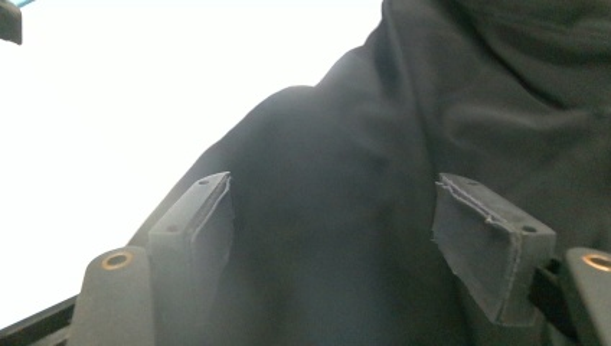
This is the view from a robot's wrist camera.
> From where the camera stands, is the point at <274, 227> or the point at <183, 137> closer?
point at <274, 227>
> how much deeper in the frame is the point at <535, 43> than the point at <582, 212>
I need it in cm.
4.6
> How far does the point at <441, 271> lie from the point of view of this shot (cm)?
11.6
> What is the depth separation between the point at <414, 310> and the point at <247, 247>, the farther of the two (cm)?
3.1
